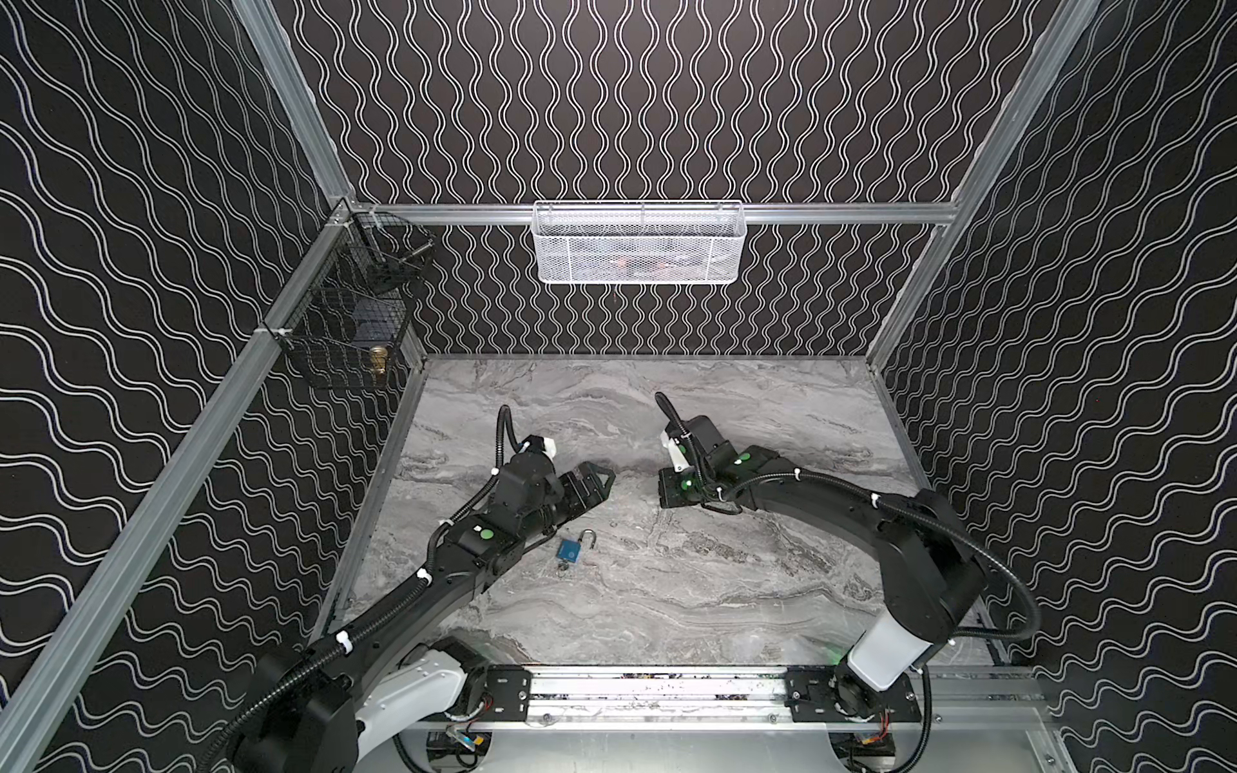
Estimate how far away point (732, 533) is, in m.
0.932
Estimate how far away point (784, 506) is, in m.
0.589
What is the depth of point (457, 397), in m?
1.144
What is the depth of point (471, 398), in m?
1.137
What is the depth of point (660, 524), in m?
0.944
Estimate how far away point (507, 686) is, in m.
0.762
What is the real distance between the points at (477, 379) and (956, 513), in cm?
108.1
